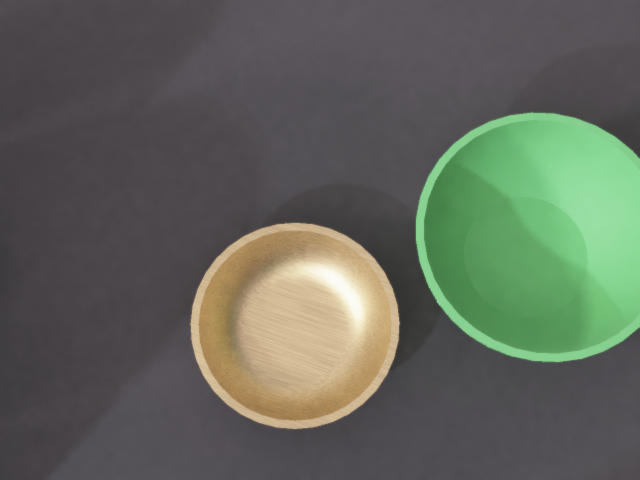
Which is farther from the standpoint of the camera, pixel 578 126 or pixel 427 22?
pixel 427 22

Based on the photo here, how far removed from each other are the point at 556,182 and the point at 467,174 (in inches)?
1.52

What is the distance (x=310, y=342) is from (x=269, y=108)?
0.335ft

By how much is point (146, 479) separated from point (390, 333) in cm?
11.0

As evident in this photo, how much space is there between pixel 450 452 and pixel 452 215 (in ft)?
0.31

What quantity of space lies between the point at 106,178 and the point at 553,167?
0.601 ft

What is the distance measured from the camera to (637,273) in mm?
405

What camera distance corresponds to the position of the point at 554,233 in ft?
1.41

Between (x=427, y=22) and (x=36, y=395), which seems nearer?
(x=36, y=395)

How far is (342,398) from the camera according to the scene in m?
0.40

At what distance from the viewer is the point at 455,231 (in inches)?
16.67

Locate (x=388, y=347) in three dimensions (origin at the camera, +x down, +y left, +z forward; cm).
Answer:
(4.1, -2.6, 39.9)

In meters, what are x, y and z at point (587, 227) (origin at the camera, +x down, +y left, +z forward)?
(-0.005, -0.108, 0.427)

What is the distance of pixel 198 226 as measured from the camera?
16.99 inches

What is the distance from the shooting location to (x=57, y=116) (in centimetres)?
44.3

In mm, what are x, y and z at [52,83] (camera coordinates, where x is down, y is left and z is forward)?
(-67, 114, 447)

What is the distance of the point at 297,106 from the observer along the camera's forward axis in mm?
446

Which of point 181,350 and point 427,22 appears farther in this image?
point 427,22

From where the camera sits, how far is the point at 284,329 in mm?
417

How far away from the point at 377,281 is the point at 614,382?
0.10m

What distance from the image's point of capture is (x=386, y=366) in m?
0.40
